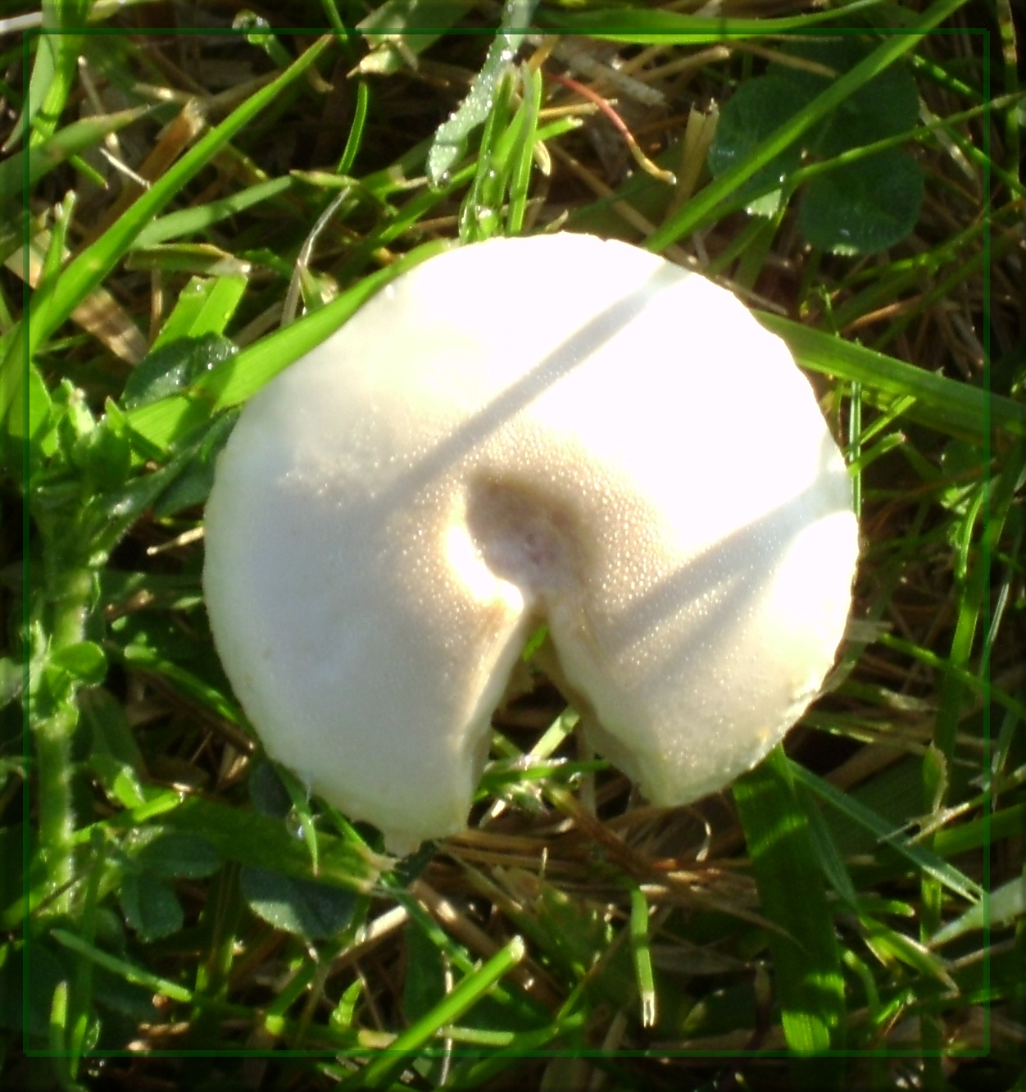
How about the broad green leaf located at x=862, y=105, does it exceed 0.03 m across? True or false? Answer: false
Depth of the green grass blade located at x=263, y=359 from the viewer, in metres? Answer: I'd say 0.161 m.
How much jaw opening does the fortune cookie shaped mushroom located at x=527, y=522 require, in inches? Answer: The fortune cookie shaped mushroom located at x=527, y=522: about 1.9 in.
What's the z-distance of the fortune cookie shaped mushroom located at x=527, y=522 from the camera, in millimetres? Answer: I'd say 146 mm.
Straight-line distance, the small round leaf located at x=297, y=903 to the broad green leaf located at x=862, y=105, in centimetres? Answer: It's about 9.2 cm.
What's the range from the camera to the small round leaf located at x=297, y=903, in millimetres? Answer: Close to 164 mm.
